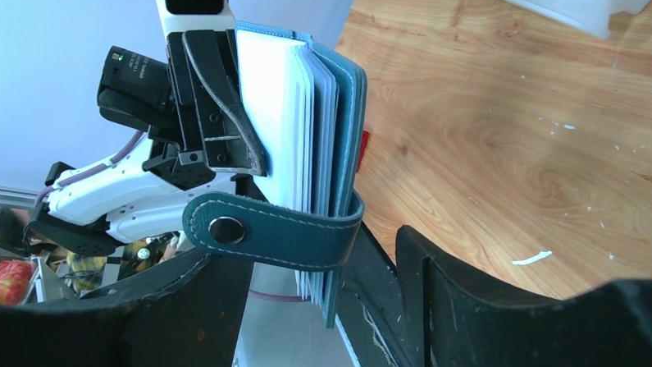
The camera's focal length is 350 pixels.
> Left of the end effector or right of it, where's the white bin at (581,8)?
right
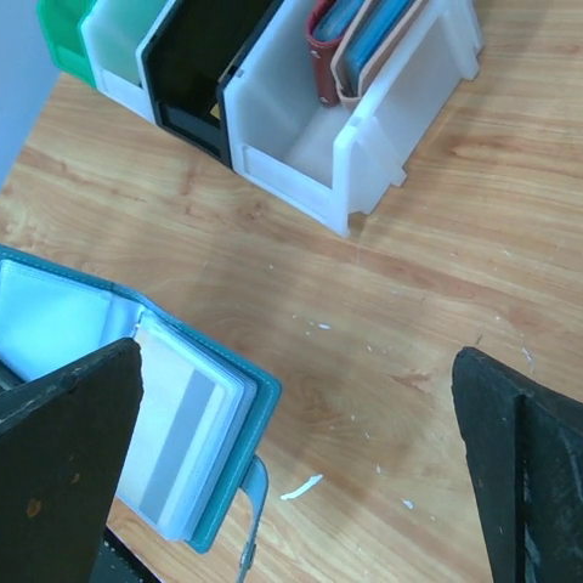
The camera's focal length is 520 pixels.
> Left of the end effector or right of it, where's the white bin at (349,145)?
right
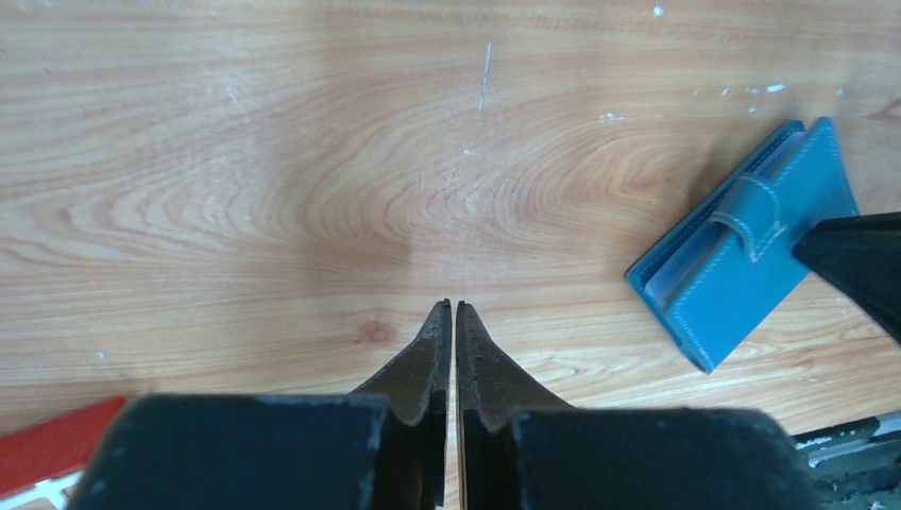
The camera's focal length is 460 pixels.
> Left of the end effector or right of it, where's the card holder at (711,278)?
right
